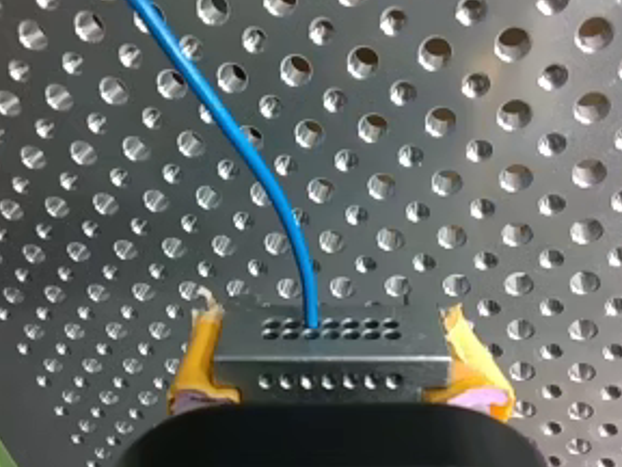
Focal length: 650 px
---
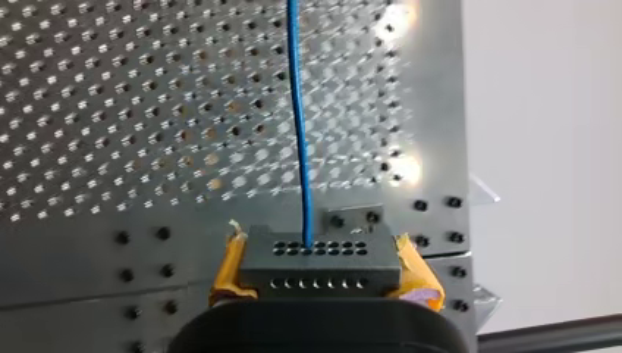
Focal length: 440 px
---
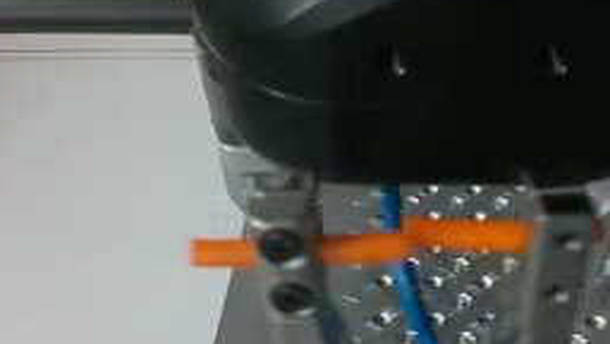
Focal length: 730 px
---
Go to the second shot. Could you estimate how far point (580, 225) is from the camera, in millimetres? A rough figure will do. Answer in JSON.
{"answer_mm": 421}
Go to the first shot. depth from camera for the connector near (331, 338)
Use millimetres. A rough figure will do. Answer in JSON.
{"answer_mm": 119}
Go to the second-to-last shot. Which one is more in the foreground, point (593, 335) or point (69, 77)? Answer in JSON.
{"answer": "point (69, 77)"}
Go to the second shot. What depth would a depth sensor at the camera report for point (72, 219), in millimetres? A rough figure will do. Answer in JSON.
{"answer_mm": 344}
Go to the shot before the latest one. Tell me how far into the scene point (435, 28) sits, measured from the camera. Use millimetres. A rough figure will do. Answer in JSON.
{"answer_mm": 360}
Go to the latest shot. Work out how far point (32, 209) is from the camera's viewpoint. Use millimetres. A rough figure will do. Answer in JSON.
{"answer_mm": 1446}
